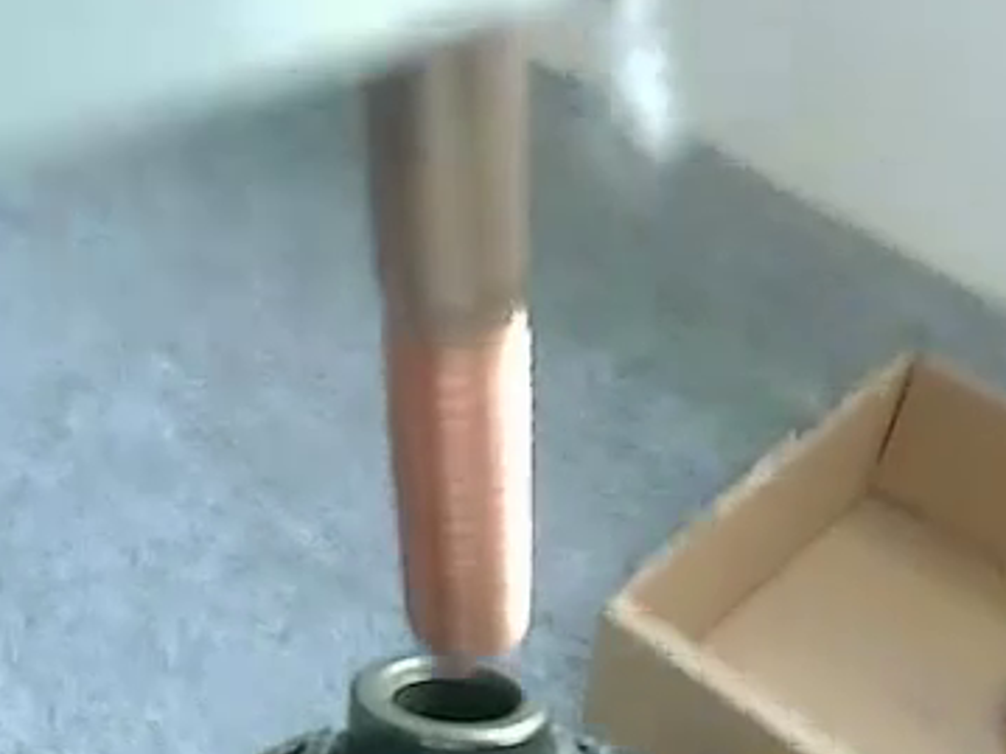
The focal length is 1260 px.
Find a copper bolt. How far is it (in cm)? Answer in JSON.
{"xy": [449, 116], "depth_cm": 7.1}
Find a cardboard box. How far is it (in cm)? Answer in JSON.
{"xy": [816, 662], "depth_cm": 35.2}
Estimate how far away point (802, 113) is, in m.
0.540
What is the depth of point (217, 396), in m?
0.422
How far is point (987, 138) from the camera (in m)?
0.482
